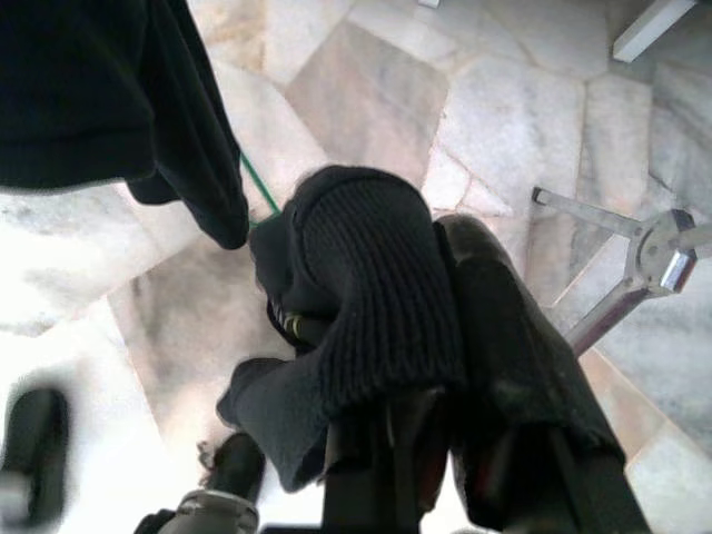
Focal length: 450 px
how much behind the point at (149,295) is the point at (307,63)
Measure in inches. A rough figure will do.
About 5 in

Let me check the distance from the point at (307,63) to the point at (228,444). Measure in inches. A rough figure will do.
About 25 in

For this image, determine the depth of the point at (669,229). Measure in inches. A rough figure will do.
About 16 in

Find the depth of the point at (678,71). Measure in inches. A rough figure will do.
About 35 in

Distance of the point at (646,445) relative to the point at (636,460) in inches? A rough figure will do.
About 1 in

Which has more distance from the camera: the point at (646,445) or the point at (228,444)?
The point at (646,445)

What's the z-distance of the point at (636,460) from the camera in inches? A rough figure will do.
About 28 in

